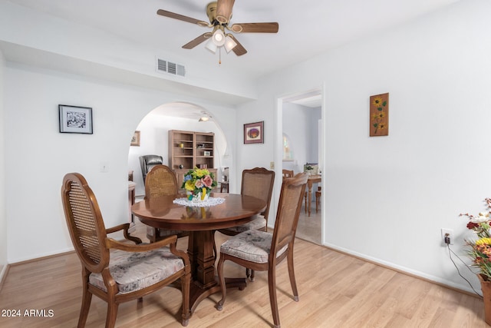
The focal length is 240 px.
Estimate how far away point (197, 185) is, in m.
2.037
